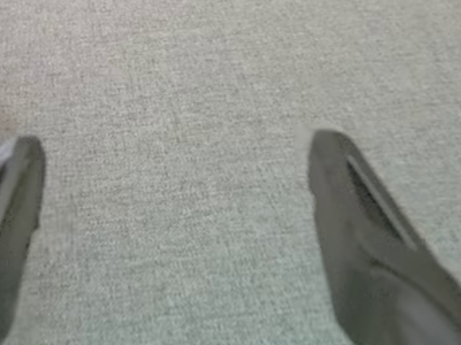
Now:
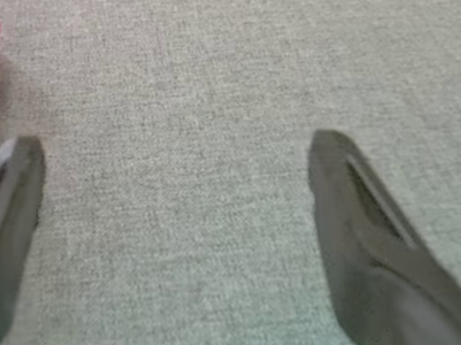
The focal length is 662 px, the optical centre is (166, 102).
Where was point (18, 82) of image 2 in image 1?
[5, 114]
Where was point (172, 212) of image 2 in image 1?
[141, 225]
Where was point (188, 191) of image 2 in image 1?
[155, 206]
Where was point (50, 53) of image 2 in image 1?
[34, 88]
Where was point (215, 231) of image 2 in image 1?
[178, 240]
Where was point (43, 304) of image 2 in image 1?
[29, 304]
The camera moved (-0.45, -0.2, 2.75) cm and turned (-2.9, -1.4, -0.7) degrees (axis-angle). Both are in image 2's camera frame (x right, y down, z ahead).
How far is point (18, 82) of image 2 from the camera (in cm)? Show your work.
Match in image 1: (5, 114)
Lens distortion: small
Without the rotation = (5, 114) rotated by (2.9, 1.4, 0.7) degrees = (22, 79)
Disparity in x = 22 - 18 = 4 px, too small to triangulate
Depth by eye ≈ 20.5 cm
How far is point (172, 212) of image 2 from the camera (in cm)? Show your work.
Match in image 1: (141, 225)
Lens distortion: small
Without the rotation = (141, 225) rotated by (2.9, 1.4, 0.7) degrees = (156, 190)
Disparity in y = 190 - 212 = -22 px
Pixels from centre = 190 - 102 = 88 px
Depth = (focal length * move down - pixels from centre * move ahead) / disparity = (662 * (-0.2) - 88 * 2.75) / (-22) = (-132.4 - 242) / (-22) = -374.4 / (-22) = 17.0 cm
